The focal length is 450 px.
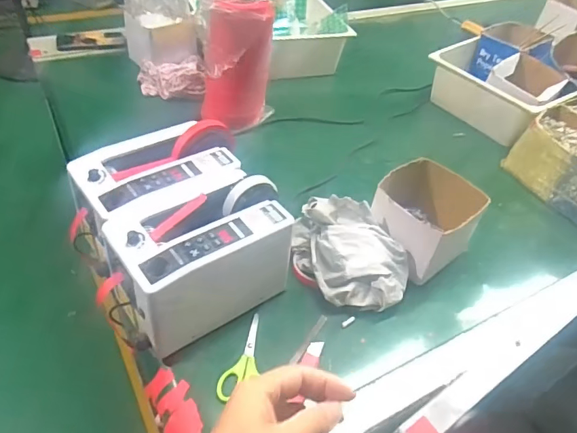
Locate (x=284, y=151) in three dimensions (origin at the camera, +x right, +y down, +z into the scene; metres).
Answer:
(-0.008, -0.138, 0.958)

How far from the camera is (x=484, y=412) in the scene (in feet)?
0.885

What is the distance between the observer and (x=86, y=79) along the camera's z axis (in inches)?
41.68

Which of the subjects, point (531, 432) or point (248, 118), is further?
point (248, 118)

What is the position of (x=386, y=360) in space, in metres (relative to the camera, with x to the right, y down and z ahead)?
(0.133, 0.195, 0.618)

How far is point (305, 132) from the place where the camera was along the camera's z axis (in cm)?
100.0

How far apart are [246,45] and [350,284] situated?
497 mm

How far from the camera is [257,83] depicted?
0.944m

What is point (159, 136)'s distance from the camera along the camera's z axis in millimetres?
712

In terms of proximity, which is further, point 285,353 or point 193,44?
point 193,44

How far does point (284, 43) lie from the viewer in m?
1.094

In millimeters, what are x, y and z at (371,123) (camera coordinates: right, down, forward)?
(184, -206, 1005)

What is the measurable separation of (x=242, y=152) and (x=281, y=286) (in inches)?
14.14

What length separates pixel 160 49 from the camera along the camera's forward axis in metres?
1.050

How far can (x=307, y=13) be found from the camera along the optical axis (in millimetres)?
1288

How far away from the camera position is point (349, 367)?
605mm

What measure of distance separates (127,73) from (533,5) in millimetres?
1282

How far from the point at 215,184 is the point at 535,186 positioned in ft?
2.182

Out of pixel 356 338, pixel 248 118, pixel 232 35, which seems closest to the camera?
pixel 356 338

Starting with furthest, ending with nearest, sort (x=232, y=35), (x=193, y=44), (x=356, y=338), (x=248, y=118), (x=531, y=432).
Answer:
(x=193, y=44), (x=248, y=118), (x=232, y=35), (x=356, y=338), (x=531, y=432)

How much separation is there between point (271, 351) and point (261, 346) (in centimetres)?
1.5

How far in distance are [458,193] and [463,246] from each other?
8.6cm
